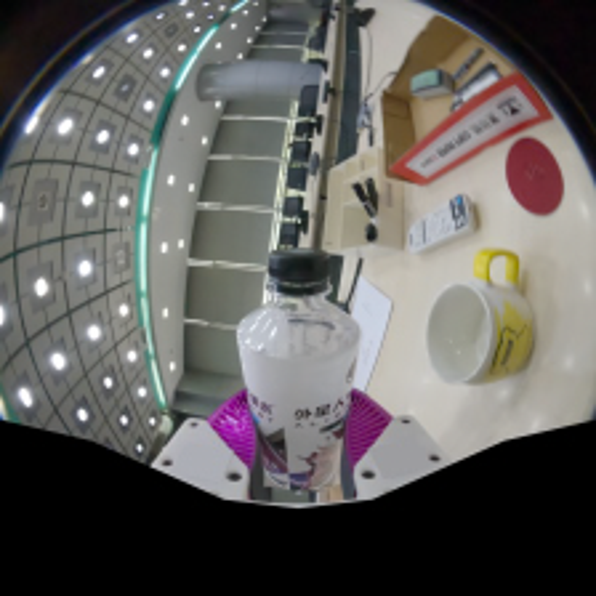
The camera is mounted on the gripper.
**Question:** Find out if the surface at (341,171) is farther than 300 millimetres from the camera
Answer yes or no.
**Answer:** yes

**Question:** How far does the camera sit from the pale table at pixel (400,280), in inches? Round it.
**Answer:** about 16 inches

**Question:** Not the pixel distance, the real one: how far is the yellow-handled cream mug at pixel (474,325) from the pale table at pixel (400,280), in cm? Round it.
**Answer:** about 23 centimetres

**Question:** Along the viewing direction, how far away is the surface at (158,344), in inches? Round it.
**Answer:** about 144 inches

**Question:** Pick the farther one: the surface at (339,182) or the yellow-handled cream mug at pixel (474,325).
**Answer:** the surface at (339,182)

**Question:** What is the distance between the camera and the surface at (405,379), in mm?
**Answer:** about 337 millimetres

